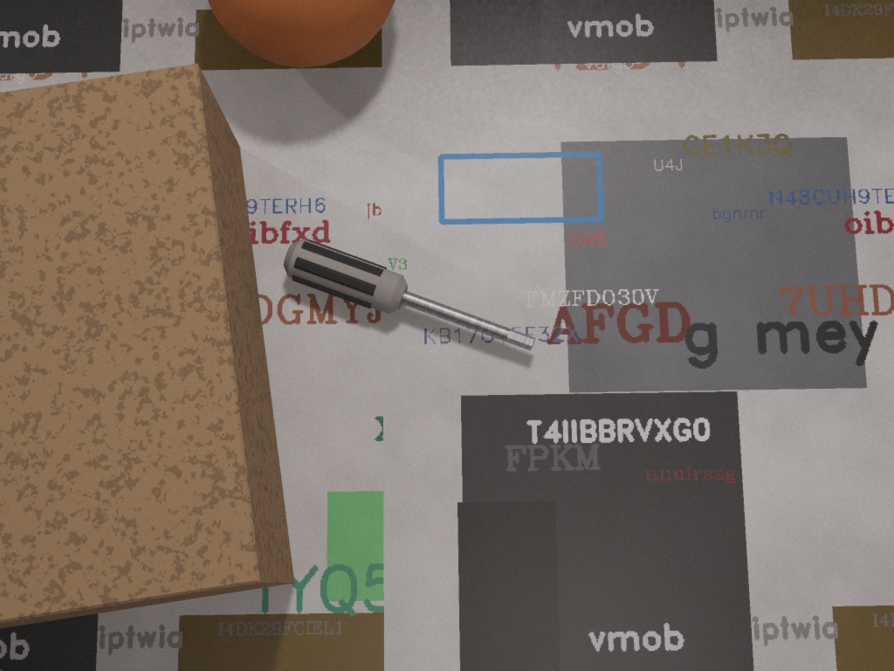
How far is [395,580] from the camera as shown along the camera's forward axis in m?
0.46

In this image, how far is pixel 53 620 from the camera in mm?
458

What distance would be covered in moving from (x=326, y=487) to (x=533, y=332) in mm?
98

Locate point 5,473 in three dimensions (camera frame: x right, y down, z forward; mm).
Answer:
(-137, 43, 387)

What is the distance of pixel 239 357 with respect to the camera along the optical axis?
408 mm

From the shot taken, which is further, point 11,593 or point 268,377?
point 268,377

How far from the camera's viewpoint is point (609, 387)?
473 mm

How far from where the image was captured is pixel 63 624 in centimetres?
45.8

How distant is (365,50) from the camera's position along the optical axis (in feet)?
1.64

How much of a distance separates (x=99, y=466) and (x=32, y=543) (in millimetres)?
30

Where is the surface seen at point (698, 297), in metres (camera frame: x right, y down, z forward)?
(0.096, -0.015, 0.479)

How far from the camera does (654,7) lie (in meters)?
0.50

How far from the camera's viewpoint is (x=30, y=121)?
1.345 ft

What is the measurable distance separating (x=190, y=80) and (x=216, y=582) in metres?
0.16

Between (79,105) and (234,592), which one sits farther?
(234,592)

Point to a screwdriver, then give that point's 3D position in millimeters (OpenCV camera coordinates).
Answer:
[378, 287], at (-25, -18, 465)

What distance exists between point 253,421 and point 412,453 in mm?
74
